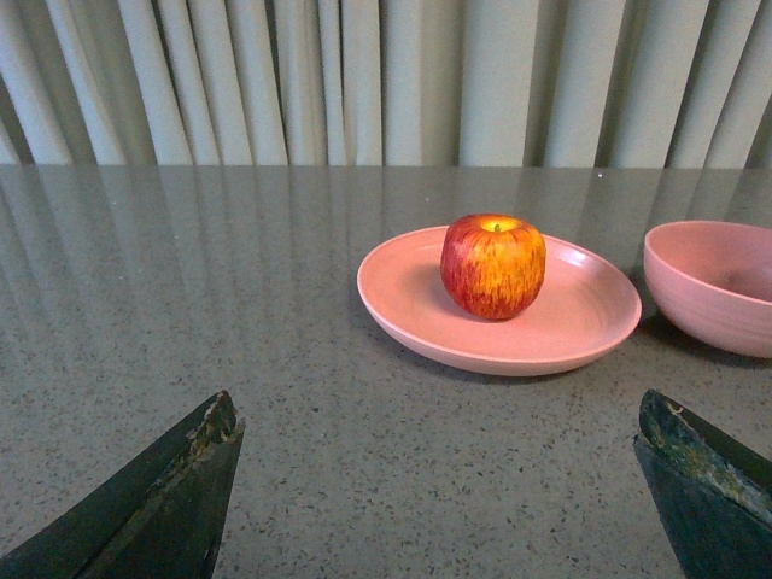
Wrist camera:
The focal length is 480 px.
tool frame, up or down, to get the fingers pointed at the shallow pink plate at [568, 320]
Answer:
down
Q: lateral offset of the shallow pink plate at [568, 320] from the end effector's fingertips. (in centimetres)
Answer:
right by 11.9
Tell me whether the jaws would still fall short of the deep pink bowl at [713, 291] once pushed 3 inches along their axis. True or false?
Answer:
true
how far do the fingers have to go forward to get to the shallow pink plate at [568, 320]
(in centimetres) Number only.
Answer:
20.4
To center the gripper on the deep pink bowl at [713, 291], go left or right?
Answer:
right
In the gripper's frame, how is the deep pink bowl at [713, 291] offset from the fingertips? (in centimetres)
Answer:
right by 17.5, down by 6.2 and forward by 15.6
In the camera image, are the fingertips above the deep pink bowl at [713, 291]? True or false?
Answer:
false
